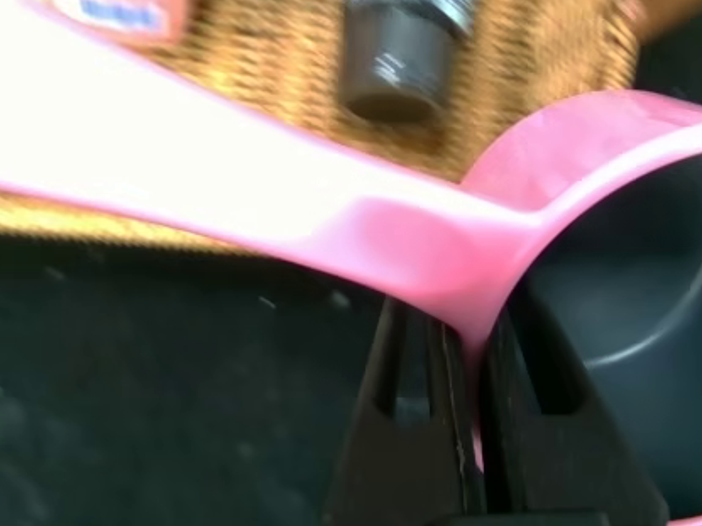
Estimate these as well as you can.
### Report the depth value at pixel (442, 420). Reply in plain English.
Pixel (442, 420) appears at a camera distance of 77 mm.

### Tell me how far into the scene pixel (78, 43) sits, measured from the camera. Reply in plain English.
The image puts pixel (78, 43) at a depth of 67 mm.

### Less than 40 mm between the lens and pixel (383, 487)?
no

